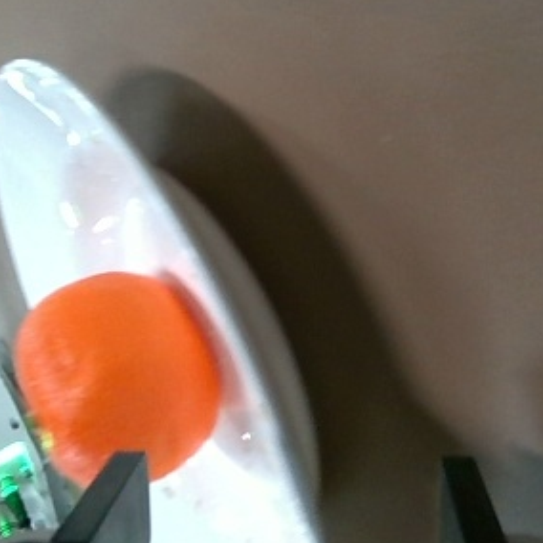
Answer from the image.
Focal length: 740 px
> will need to grip the orange near <113, 356>, how wide is it
(1) 0.058 meters
(2) 0.036 meters
(3) 0.022 meters
(4) 0.014 meters
1
> I want to know how far the orange near <113, 356> is from the camera.
(1) 0.223 meters
(2) 0.155 meters
1
